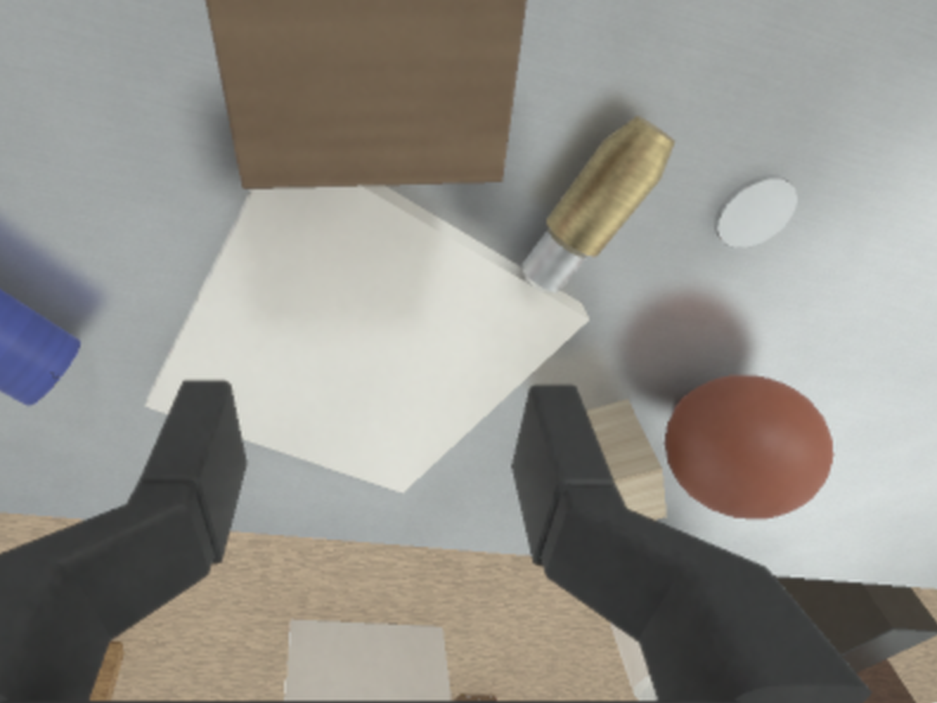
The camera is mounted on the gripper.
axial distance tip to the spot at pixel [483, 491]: 2 inches
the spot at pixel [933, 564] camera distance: 11 inches
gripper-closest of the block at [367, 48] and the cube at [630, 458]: The block
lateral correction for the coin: Right
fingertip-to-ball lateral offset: Right 4 inches
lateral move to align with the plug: Right 2 inches
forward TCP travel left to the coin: 2 inches
